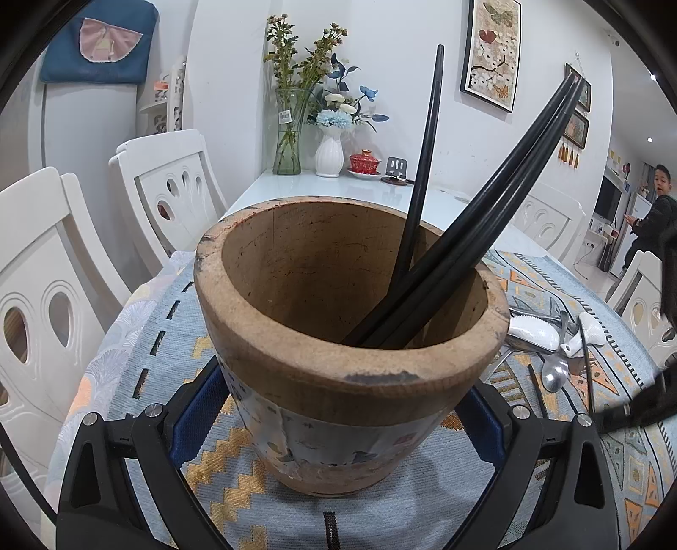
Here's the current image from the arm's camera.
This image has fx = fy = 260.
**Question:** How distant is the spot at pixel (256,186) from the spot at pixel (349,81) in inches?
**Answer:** Roughly 20.5 in.

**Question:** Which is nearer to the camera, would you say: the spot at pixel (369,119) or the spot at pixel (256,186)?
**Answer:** The spot at pixel (256,186).

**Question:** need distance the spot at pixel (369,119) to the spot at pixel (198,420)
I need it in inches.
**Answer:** Roughly 38.6 in.

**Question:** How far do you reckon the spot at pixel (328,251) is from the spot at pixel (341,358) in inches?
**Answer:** Roughly 3.2 in.

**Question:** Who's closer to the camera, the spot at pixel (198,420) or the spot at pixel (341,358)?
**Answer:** The spot at pixel (341,358).

